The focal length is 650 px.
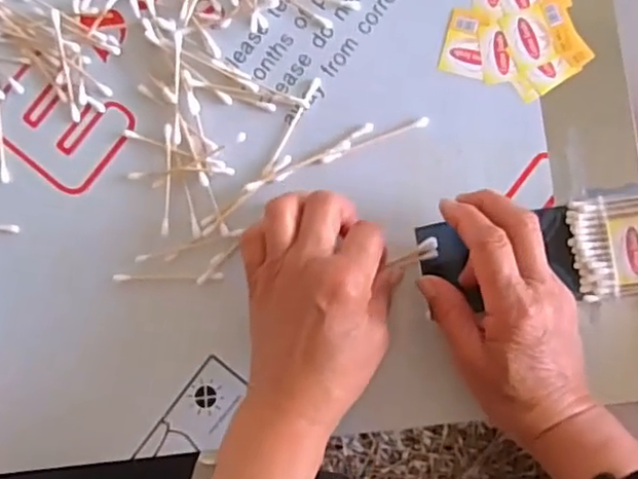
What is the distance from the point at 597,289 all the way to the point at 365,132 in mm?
177

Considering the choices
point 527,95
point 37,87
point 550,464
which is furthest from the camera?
point 37,87

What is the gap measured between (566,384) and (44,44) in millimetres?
402

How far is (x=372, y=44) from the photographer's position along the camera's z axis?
1.402 feet

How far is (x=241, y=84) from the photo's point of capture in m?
0.436

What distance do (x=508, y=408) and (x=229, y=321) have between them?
7.26 inches

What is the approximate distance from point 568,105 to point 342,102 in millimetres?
146

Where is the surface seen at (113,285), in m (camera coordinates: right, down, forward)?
(-0.130, 0.029, 0.437)

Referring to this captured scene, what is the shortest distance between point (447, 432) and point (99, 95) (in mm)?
553

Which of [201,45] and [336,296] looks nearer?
[336,296]

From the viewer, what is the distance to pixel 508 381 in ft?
1.113

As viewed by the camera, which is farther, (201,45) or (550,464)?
(201,45)

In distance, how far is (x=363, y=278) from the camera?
0.350 metres

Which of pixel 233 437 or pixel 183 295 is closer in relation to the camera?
pixel 233 437

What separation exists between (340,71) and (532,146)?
0.136 meters

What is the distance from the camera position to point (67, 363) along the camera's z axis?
448mm

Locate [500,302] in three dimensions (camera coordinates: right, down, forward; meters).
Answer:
(0.099, 0.033, 0.336)

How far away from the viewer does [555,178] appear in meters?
0.399

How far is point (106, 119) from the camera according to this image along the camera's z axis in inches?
17.84

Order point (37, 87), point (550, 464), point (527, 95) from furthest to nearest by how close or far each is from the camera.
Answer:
point (37, 87), point (527, 95), point (550, 464)

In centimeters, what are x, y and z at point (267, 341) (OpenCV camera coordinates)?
(-2.5, 5.6, 36.1)

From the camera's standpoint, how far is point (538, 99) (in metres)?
0.404

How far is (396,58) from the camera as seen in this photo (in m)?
0.423
